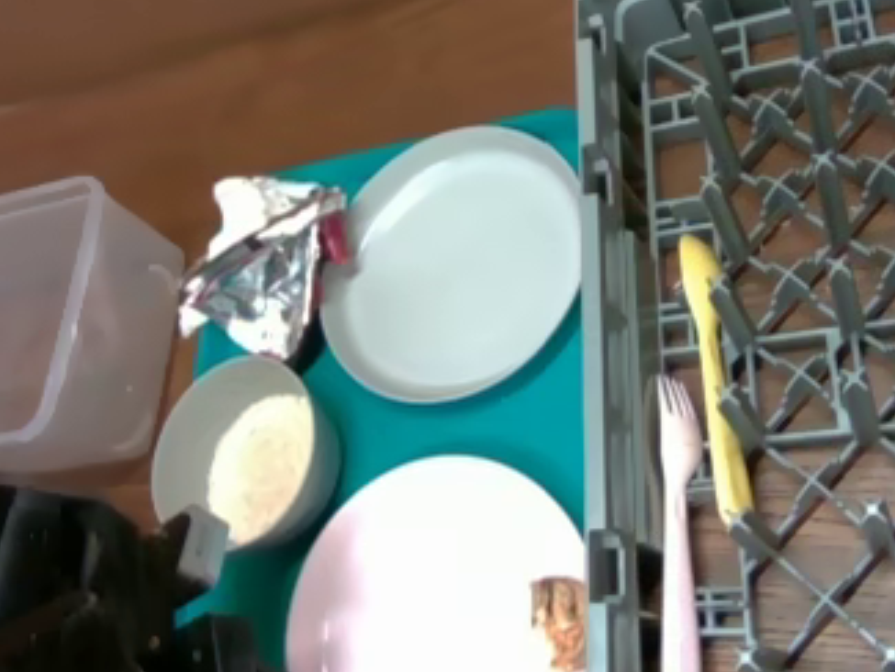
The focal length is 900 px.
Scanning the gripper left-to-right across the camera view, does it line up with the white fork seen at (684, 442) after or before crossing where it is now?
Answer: after
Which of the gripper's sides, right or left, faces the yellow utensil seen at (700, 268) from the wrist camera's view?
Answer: right
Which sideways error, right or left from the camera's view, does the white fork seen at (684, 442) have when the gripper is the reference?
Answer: right
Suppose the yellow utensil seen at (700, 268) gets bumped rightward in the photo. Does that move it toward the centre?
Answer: no
